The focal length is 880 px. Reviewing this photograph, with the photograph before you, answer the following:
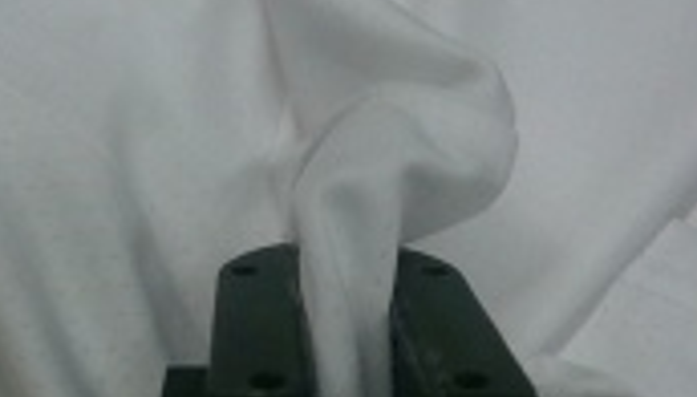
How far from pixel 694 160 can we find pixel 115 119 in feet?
0.340

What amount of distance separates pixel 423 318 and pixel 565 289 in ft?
0.185

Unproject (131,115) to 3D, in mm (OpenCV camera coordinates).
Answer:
(-35, -13, 139)

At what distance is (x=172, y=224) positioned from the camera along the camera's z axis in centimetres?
12.5

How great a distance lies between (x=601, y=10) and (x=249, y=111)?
7.9 centimetres

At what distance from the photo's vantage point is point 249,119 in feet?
0.491

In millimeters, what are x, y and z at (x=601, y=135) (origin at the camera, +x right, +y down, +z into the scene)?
(46, -11, 167)

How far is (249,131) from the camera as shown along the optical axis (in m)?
0.147

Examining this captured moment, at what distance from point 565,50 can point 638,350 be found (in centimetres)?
6.9

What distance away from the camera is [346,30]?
0.521 feet

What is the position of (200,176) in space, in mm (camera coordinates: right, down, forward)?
(-23, -3, 135)

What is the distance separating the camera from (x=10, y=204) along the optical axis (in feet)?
0.378

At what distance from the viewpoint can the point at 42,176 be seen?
0.399ft

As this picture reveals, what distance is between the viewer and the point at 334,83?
0.156 meters

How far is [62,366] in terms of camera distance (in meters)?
0.105

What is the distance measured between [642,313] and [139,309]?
7.5 cm

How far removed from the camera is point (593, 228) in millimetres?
149
